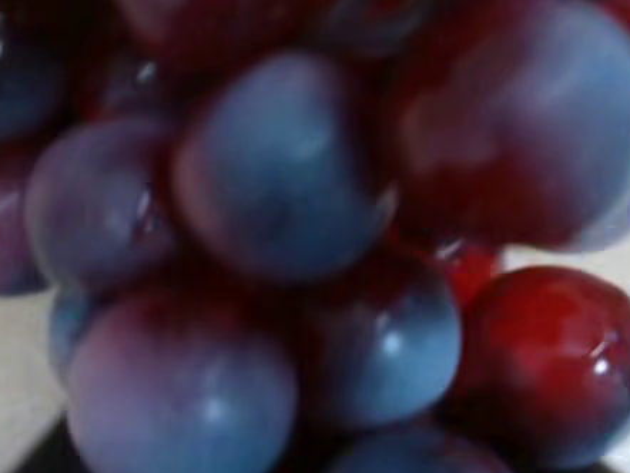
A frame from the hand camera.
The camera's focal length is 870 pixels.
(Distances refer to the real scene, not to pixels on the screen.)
The estimated distance from pixel (404,442) to pixel (171,345) is 2.3 centimeters.
Pixel (404,442) lies at roughly 8.0 centimeters from the camera.
The actual distance between pixel (348,225) and pixel (570,70) is close to 2.1 centimeters.
As far as I can tell, pixel (348,225) is 7.3 centimeters from the camera.
Seen from the camera, pixel (570,70) lies at a depth of 6.6 centimeters.
Measured from the camera, pixel (368,305) is 8.0 centimeters away.
The distance of pixel (270,221) from pixel (251,230) is about 0.2 centimeters.
